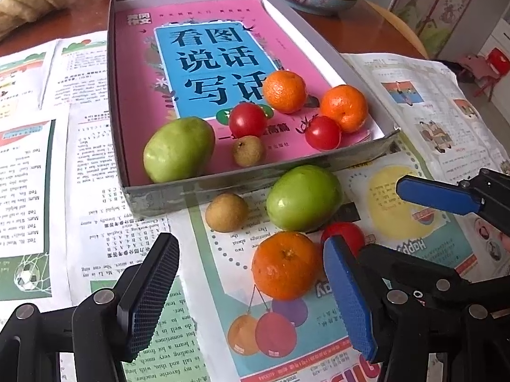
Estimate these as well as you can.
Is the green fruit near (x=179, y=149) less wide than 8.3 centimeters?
yep
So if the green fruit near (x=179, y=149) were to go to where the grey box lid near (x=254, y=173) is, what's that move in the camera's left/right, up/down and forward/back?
right by 4.4 centimeters, then down by 1.4 centimeters, then forward by 1.5 centimeters
